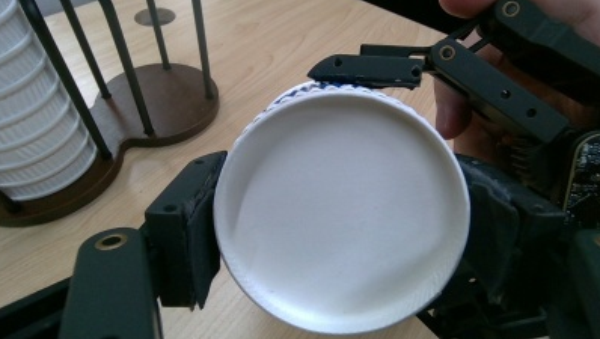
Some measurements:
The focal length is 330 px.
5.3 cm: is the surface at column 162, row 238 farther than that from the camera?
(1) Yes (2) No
1
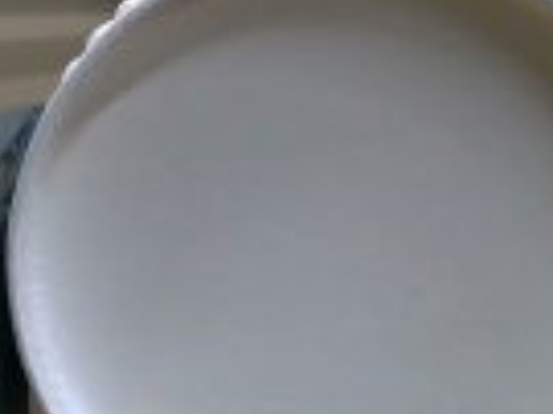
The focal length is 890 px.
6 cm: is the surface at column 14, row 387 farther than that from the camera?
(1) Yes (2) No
1
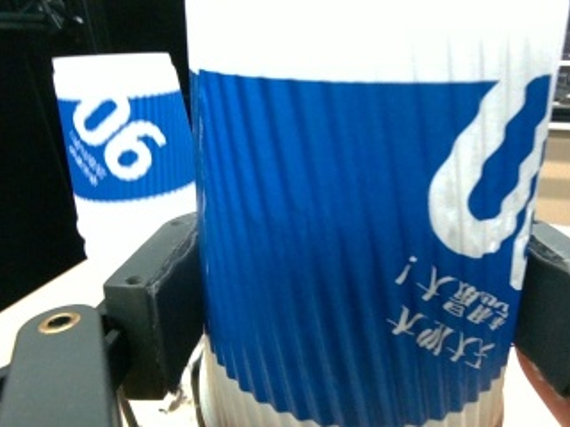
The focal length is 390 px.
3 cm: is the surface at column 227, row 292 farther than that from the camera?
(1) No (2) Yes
2
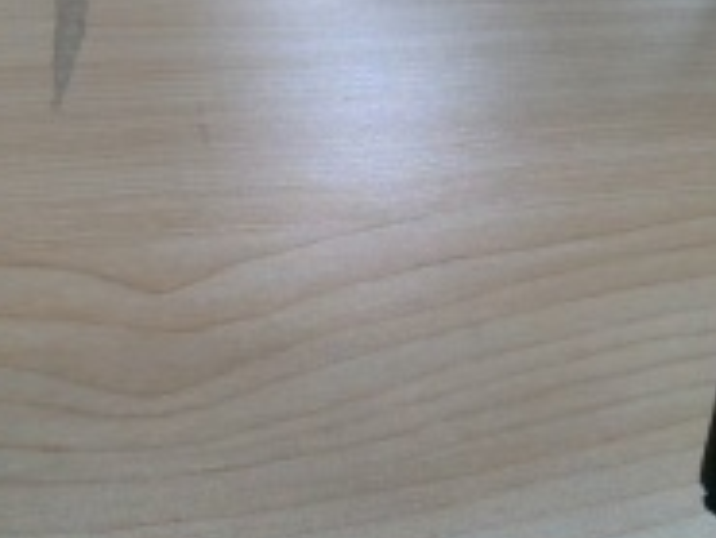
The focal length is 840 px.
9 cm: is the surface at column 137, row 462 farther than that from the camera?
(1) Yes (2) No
1
